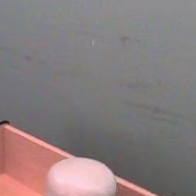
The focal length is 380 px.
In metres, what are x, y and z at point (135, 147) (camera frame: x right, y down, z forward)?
(0.037, 0.050, 0.377)

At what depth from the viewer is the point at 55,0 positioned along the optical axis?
38.3 centimetres

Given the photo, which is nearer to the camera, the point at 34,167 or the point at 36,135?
the point at 34,167

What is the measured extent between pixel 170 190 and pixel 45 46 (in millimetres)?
198

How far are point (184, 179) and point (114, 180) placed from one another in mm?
190

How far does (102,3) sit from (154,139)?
0.137m

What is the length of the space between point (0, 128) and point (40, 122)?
0.318 feet

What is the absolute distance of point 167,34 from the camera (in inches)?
12.99

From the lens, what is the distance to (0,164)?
359mm

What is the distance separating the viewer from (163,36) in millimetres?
333

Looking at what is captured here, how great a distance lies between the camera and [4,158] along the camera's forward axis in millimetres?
361

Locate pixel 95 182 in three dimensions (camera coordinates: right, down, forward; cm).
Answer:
(-0.1, 4.0, 17.8)

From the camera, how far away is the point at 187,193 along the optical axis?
14.14 inches

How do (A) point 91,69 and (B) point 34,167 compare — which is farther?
(A) point 91,69

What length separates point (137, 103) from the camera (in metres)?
0.363

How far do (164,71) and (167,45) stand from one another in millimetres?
24

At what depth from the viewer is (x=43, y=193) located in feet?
1.107

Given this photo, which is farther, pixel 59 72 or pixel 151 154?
pixel 59 72

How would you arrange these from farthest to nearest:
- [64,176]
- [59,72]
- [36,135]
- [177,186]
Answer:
[36,135] > [59,72] > [177,186] > [64,176]

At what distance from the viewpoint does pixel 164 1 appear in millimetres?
324

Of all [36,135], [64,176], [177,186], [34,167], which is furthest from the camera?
[36,135]

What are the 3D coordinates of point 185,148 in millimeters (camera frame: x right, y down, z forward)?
(79, 47, 348)
